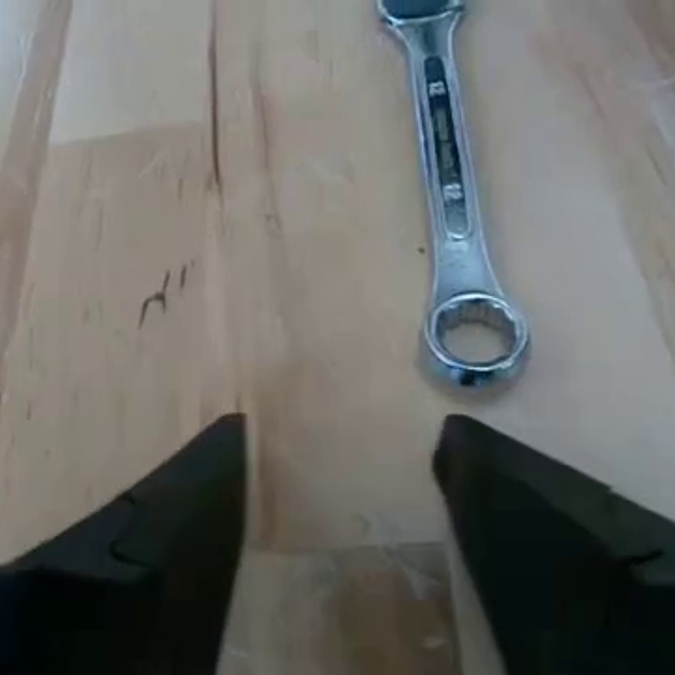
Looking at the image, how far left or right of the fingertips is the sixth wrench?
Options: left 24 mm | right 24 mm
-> right 24 mm
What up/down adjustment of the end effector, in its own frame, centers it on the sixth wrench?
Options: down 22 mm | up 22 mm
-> up 22 mm
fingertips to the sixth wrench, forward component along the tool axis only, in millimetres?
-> 19 mm
